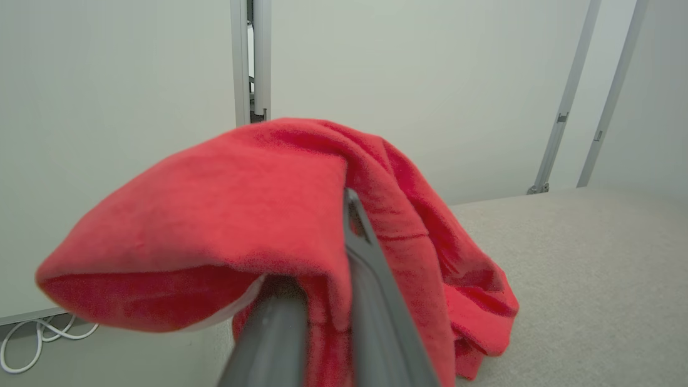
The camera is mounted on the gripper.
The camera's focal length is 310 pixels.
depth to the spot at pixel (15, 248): 55.9 centimetres.
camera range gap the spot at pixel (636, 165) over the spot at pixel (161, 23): 36.6 centimetres.
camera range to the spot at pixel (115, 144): 57.1 centimetres.
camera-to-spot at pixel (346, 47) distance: 69.2 centimetres.
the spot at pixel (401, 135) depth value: 86.4 centimetres.
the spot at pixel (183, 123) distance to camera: 61.0 centimetres.
